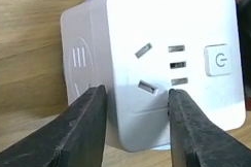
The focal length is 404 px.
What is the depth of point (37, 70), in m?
0.21
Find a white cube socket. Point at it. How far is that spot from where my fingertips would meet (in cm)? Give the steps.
Where the fingertips would meet: at (137, 96), depth ≈ 14.9 cm
White cube socket: at (155, 67), depth ≈ 14.9 cm
Ahead = object depth − fingertip depth = 14.9 − 14.9 = 0.0 cm
Right of the fingertips ≈ 0.7 cm
Down from the fingertips ≈ -1.1 cm
Distance = √(ahead² + right² + down²) = √(0.0² + 0.7² + (-1.1)²) = 1.3 cm
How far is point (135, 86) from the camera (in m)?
0.14
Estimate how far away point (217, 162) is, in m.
0.08
